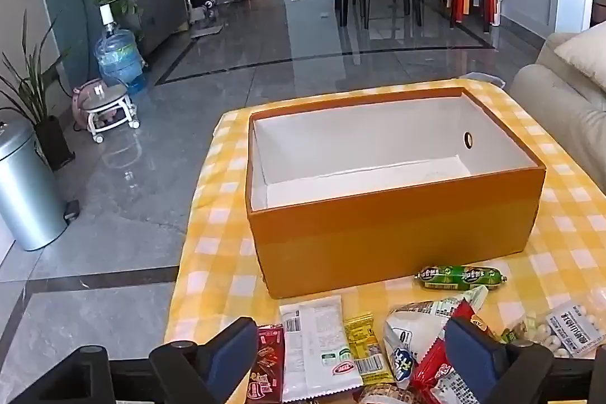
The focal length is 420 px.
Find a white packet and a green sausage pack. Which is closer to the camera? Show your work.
White packet: pixel (312, 349), depth: about 33.5 cm
Green sausage pack: pixel (460, 276), depth: about 39.8 cm
Comparison: 33.5 < 39.8
Closer: white packet
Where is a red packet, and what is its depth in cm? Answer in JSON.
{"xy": [446, 383], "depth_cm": 27.1}
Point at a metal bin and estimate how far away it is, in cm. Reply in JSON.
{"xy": [22, 187], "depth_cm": 98.8}
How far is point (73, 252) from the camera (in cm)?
108.1
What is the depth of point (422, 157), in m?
0.58
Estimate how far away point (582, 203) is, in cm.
50.0
